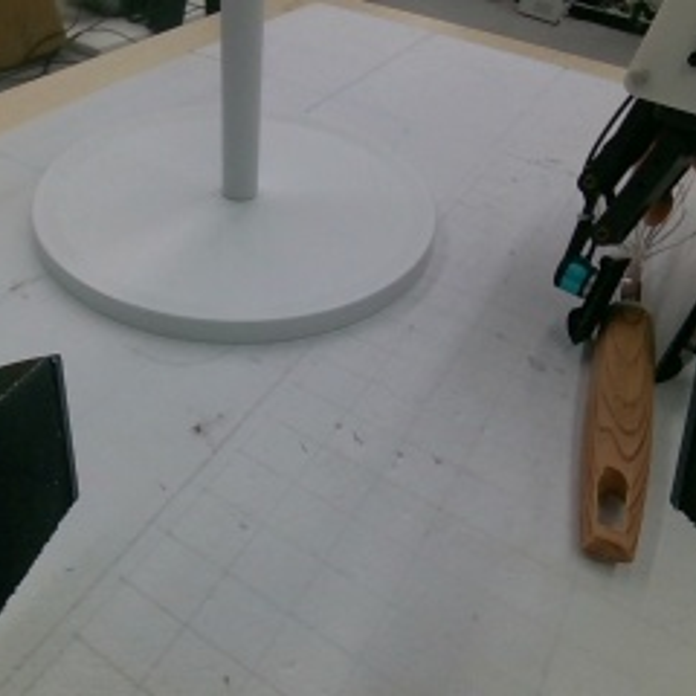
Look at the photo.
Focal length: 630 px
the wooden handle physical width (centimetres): 2.3
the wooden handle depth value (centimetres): 24.8
